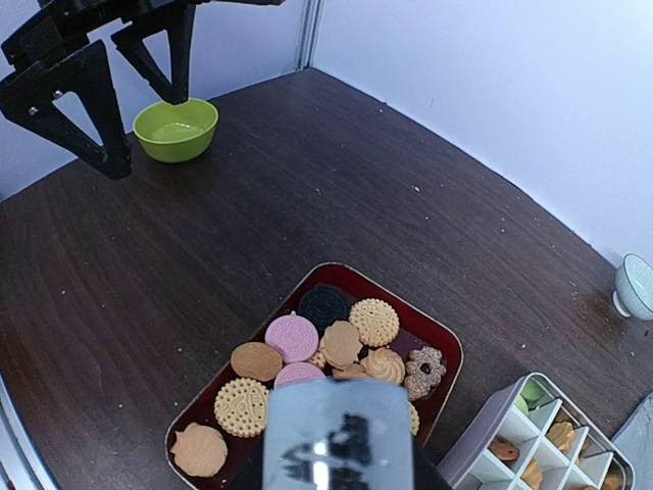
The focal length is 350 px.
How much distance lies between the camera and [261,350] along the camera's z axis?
9.85 inches

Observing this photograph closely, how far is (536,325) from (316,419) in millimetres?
388

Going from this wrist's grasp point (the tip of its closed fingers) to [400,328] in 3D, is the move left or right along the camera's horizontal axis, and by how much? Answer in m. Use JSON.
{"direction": "right", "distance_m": 0.064}

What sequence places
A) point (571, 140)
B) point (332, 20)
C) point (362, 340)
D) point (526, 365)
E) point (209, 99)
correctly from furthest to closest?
point (332, 20) > point (209, 99) > point (571, 140) > point (526, 365) > point (362, 340)

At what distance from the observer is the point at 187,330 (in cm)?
28.3

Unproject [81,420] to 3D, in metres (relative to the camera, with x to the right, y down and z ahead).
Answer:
(-0.207, 0.147, 0.207)

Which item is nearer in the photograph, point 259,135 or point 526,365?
point 526,365

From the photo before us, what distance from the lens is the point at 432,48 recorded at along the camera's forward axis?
1.737 feet

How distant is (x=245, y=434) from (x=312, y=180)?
312 mm

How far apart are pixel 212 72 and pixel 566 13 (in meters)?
0.60

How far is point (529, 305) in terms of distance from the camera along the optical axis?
0.38 meters

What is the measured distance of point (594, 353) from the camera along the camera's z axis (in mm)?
344

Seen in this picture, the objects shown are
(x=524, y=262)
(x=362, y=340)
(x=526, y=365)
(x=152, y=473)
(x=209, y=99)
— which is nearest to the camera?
(x=152, y=473)

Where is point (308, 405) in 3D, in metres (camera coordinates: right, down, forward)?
(-0.005, 0.035, 0.069)

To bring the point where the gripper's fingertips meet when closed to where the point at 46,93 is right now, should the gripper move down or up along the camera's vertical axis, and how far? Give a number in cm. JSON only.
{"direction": "up", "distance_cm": 12.2}

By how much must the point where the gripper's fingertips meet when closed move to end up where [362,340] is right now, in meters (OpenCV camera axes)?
(0.026, 0.032, 0.206)

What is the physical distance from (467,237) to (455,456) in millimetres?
277

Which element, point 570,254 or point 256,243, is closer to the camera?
point 256,243

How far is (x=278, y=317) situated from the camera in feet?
0.97

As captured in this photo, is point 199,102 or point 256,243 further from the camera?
point 199,102

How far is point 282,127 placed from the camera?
50.7cm

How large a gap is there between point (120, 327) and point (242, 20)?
1.781 ft

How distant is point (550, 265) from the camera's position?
16.87 inches

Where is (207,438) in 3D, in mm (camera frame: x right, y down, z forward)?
(-91, 144, 215)

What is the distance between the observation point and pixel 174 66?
0.20 meters

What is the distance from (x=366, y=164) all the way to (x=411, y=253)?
159 mm

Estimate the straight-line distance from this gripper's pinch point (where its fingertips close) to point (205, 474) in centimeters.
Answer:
17.6
